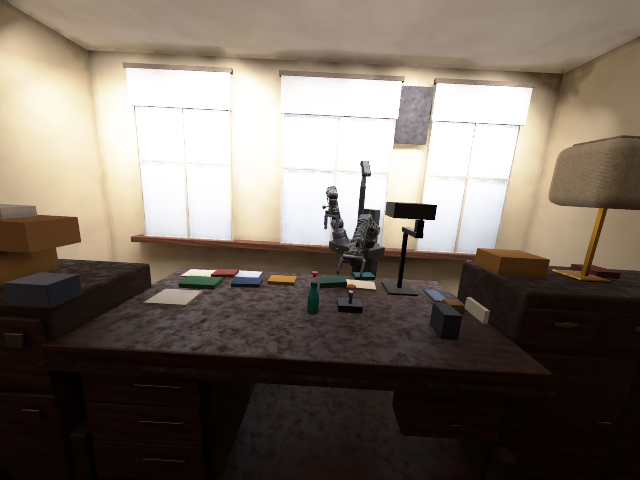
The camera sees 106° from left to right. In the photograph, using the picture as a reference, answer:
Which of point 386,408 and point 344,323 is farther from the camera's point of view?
point 386,408

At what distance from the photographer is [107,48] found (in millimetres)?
2341

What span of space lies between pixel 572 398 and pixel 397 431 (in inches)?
35.64

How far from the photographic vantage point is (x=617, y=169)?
104.1cm

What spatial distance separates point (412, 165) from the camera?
8.367 feet

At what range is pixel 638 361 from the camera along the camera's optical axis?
108.7 centimetres

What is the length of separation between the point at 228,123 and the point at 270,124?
0.41 m

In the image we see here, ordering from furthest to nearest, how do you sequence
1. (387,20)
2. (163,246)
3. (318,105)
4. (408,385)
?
(163,246)
(318,105)
(387,20)
(408,385)

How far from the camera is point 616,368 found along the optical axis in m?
1.09

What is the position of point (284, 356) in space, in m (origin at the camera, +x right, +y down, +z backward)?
(-0.137, 0.448, -0.926)

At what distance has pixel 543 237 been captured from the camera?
2474mm

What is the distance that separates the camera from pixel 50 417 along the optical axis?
0.99 meters

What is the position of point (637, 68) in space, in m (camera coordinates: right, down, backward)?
(2.360, -1.275, -1.790)

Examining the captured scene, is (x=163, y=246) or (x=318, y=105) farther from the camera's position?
(x=163, y=246)

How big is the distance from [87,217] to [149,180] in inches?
28.02

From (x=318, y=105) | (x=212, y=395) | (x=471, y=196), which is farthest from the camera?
(x=471, y=196)

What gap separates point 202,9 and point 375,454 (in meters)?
3.13

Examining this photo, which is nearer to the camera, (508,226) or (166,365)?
(166,365)

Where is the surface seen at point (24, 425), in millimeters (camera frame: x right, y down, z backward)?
(-1230, 772, -1002)

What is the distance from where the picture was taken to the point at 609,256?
1.90 m

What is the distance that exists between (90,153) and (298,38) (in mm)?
2369

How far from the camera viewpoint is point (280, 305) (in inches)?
52.38

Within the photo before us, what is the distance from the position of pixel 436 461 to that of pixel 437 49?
2988mm
